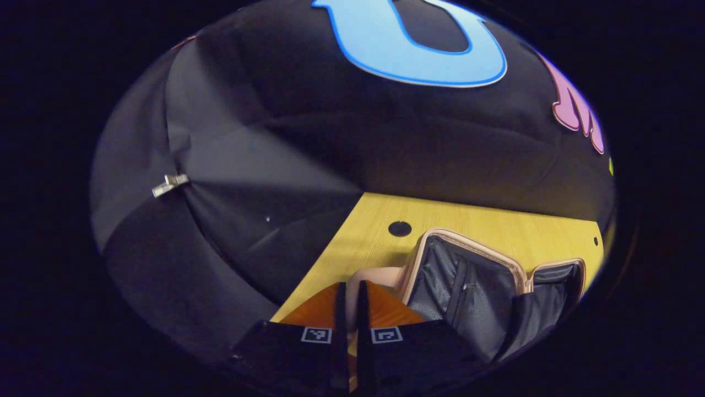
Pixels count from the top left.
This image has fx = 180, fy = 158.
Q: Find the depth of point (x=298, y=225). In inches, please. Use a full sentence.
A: The camera is separated from point (x=298, y=225) by 19.9 in.
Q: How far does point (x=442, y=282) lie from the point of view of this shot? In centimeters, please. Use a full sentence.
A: The depth of point (x=442, y=282) is 17.4 cm.
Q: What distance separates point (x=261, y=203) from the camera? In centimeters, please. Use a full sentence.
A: From the viewpoint of this photo, point (x=261, y=203) is 42.6 cm away.
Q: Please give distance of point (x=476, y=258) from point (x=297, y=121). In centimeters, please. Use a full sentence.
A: Going straight from point (x=476, y=258) to point (x=297, y=121) covers 43.0 cm.
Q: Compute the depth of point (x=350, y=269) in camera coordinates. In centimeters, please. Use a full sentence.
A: Point (x=350, y=269) appears at a camera distance of 31.0 cm.
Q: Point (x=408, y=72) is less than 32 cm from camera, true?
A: yes
